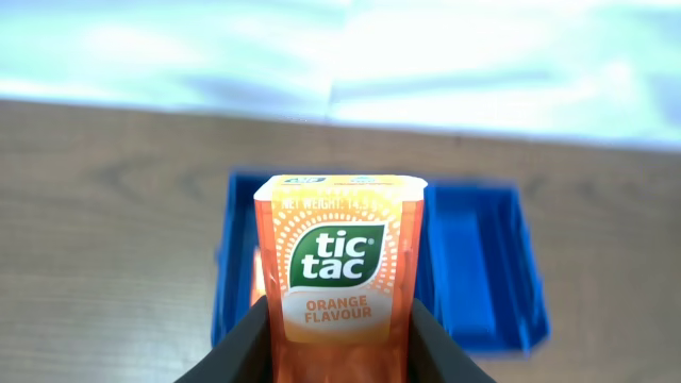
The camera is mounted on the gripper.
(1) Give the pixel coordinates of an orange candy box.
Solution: (339, 265)
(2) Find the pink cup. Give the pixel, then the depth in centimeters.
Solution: no pink cup visible
